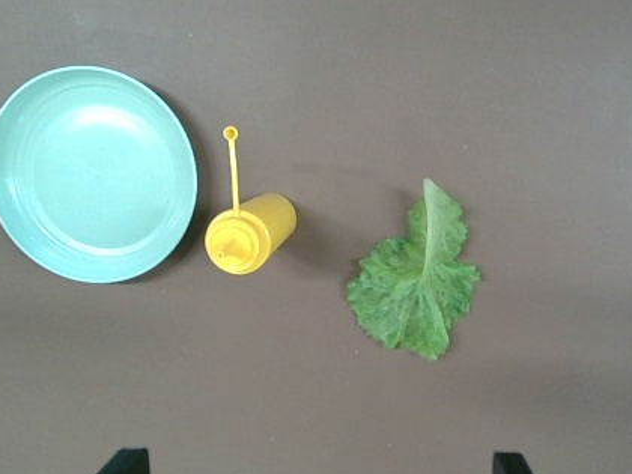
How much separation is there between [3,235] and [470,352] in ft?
1.57

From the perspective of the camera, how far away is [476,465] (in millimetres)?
581

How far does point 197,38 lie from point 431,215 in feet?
0.88

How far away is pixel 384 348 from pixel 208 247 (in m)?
0.23

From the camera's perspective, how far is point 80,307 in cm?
60.5

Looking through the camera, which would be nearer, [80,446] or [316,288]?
[316,288]

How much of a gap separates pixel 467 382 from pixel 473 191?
191 millimetres

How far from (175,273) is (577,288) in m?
0.39

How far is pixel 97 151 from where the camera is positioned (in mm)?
569

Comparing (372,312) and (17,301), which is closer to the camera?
(372,312)

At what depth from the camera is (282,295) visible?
57.8cm

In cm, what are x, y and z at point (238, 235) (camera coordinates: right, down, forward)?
(-5.4, -0.1, 41.7)

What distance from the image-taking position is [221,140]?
1.838 ft

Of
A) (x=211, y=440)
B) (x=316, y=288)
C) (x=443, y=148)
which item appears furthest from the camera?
(x=211, y=440)

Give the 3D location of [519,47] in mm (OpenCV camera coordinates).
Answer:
(184, -171, 514)

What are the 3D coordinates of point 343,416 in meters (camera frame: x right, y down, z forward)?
(0.029, 0.183, 0.590)

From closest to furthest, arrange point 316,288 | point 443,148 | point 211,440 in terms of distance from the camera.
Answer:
point 443,148
point 316,288
point 211,440

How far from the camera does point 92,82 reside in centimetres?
55.0

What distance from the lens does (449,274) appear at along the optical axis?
1.775 ft

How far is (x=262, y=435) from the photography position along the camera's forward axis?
1.981 feet

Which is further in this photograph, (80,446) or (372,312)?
(80,446)

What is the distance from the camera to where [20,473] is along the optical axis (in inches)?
25.34
